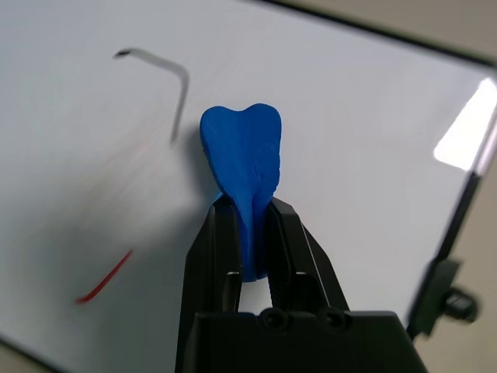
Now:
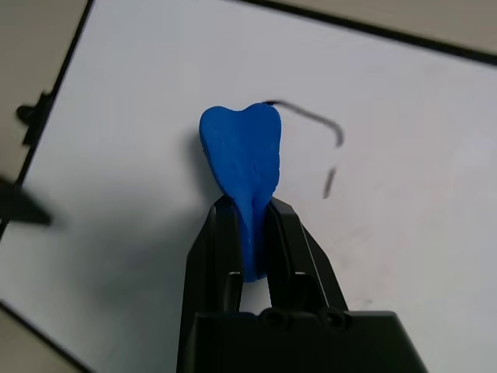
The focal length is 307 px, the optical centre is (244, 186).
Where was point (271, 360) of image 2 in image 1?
on the gripper
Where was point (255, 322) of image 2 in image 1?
on the gripper
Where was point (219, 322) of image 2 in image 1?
on the gripper
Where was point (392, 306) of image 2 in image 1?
hidden
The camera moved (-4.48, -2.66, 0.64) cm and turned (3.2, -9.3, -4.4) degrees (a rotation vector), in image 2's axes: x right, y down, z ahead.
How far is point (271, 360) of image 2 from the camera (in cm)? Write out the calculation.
Same point in image 1: it moves with the camera, so can't triangulate
Depth by eye ≈ 5.7 cm
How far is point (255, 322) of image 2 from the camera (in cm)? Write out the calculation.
Same point in image 1: it moves with the camera, so can't triangulate
Depth by eye ≈ 6.4 cm
